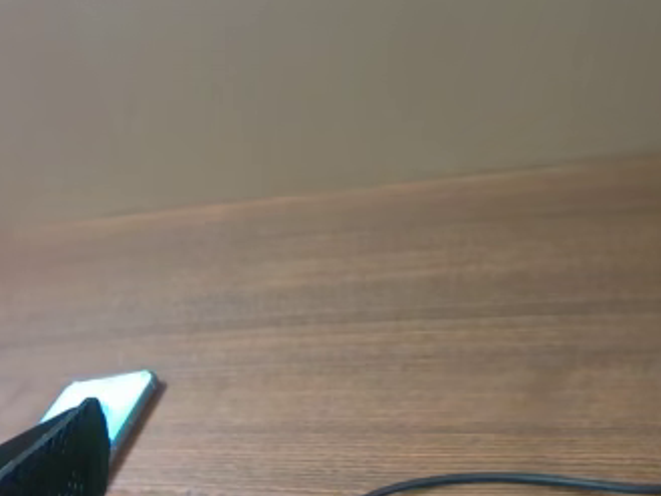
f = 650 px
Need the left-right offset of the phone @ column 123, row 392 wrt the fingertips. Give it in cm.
Left by 19.6 cm.
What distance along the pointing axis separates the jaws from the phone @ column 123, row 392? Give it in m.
0.258 m.
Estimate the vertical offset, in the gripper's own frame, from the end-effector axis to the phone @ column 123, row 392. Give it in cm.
Down by 21.4 cm.
